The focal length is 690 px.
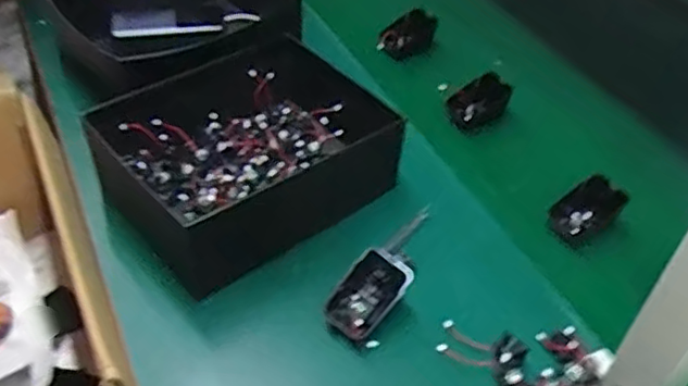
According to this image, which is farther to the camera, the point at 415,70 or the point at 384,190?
the point at 415,70

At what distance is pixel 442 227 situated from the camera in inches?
24.92

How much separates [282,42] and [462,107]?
0.21 meters

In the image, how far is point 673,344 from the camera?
0.42 meters

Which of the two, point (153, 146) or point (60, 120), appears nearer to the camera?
point (153, 146)

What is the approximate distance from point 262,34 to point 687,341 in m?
0.48

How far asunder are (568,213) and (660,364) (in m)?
0.22

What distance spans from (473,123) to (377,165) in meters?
0.17

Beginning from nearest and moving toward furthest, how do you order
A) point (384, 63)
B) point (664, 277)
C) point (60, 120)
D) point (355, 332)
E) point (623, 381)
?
point (664, 277)
point (623, 381)
point (355, 332)
point (60, 120)
point (384, 63)

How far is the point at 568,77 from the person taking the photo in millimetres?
913

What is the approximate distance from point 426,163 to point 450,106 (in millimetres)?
120

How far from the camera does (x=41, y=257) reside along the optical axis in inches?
29.58

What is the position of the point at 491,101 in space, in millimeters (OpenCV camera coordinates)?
(162, -100, 752)

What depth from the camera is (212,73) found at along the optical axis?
66.4 cm

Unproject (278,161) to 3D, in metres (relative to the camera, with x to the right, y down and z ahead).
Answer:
(-0.061, -0.030, 0.644)

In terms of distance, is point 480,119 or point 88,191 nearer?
point 88,191

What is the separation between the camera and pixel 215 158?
0.66m

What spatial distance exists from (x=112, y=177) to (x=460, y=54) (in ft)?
1.53

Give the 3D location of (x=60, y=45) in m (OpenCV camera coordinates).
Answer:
(-0.322, -0.168, 0.779)

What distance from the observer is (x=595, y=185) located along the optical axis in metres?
0.65

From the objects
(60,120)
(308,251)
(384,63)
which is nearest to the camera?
(308,251)

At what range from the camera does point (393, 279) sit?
1.875ft

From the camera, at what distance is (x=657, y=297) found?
0.43 metres
